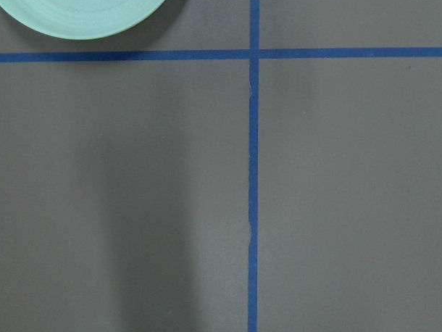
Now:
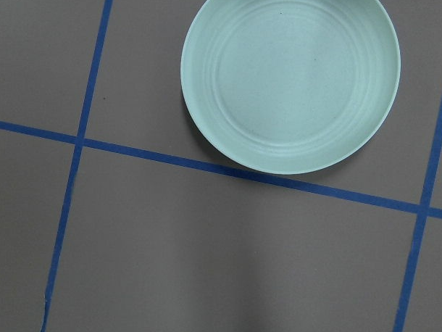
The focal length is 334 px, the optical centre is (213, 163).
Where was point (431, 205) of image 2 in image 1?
[260, 47]
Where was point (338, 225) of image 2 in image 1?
[177, 88]
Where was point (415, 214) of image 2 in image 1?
[248, 60]
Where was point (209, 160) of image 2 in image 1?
[34, 50]
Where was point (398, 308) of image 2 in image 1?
[250, 156]
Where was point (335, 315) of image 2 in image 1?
[193, 178]
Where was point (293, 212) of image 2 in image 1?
[131, 85]
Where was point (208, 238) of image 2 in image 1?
[52, 132]
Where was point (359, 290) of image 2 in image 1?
[210, 147]
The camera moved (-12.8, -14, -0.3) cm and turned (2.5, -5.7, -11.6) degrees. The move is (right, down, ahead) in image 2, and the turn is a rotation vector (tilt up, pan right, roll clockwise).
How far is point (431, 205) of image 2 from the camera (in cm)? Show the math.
Same point in image 1: (260, 47)
Lens distortion: small
Corrected for the turn = (260, 47) rotated by (-2.5, 5.7, 11.6) degrees = (315, 76)
Shift in y = 76 - 205 = -129 px
Pixels from centre = 76 - 163 = -87 px
Depth = (focal length * move down - pixels from centre * move ahead) / shift = (334 * (-14) - (-87) * (-0.3)) / (-129) = (-4676 - 26.1) / (-129) = -4702.1 / (-129) = 36.5 cm
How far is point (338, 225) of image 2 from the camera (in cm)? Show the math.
Same point in image 1: (177, 88)
Lens distortion: small
Corrected for the turn = (177, 88) rotated by (-2.5, 5.7, 11.6) degrees = (224, 101)
Shift in y = 101 - 225 = -124 px
Pixels from centre = 101 - 163 = -62 px
Depth = (focal length * move down - pixels from centre * move ahead) / shift = (334 * (-14) - (-62) * (-0.3)) / (-124) = (-4676 - 18.6) / (-124) = -4694.6 / (-124) = 37.9 cm
